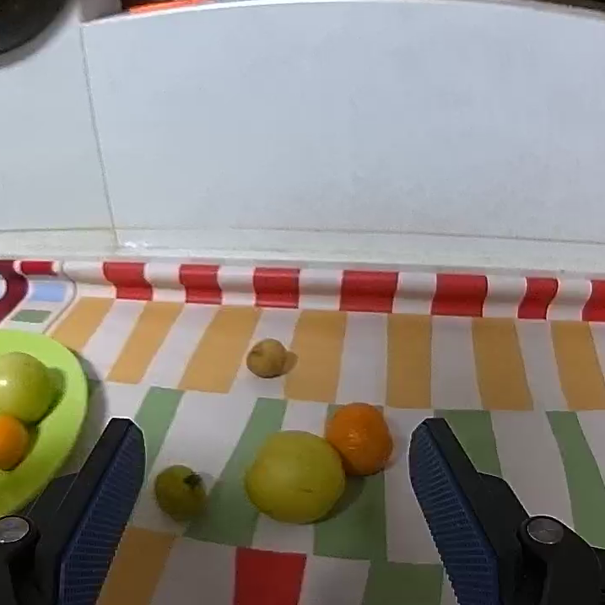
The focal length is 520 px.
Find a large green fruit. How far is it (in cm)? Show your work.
Location: (294, 480)
Edge pixels: (257, 454), (336, 501)
Size in pixels = √((336 - 257)² + (501 - 454)²) = 92 px
Real size ≈ 4.5 cm
Distance = focal length · real size / size in pixels = 520 · 4.5 / 92 = 25.4 cm
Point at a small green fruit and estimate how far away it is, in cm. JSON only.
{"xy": [182, 495], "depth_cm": 25.2}
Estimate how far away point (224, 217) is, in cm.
43.1
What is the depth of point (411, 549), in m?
0.235
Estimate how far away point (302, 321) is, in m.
0.417
